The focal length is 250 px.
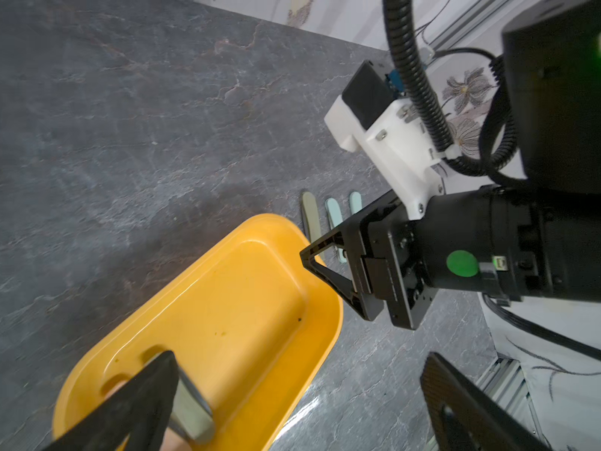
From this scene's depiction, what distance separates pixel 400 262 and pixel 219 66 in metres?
0.35

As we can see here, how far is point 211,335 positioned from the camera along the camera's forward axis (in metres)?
0.28

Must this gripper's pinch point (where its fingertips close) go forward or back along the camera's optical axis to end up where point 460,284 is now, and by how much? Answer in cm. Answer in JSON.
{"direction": "forward", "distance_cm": 4.6}

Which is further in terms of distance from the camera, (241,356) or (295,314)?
(295,314)

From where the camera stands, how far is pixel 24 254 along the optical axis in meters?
0.21

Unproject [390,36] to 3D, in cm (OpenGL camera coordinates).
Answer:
(3.4, 6.8, -9.7)

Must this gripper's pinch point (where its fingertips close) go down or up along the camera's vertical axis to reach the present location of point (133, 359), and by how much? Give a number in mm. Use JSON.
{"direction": "down", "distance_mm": 71}

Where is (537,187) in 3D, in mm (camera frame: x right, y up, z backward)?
(105, 16, -114)

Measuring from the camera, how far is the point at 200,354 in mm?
270

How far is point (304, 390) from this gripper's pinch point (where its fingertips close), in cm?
18.9

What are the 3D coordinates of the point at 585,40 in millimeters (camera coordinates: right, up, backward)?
(82, 50, -73)

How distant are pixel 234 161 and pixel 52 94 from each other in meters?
0.19

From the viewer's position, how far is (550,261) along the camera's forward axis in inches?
4.35

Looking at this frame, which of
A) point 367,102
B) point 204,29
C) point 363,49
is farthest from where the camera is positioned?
point 363,49

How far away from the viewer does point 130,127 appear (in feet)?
0.91

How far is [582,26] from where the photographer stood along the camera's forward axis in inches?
2.84

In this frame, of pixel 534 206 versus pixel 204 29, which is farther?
pixel 204 29

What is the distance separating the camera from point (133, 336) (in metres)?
0.24

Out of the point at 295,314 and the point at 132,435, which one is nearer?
the point at 132,435

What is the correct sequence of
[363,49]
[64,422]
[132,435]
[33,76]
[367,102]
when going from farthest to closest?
[363,49] > [33,76] > [64,422] > [367,102] > [132,435]

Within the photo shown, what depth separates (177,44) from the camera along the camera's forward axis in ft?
1.06

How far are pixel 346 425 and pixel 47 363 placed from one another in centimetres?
34.6

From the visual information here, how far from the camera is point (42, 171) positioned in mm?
231

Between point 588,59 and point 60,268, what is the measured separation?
349 mm

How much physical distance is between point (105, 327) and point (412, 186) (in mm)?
287

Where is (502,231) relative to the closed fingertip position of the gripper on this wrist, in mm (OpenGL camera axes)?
(96, 47, -23)

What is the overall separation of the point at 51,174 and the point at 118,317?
0.14 meters
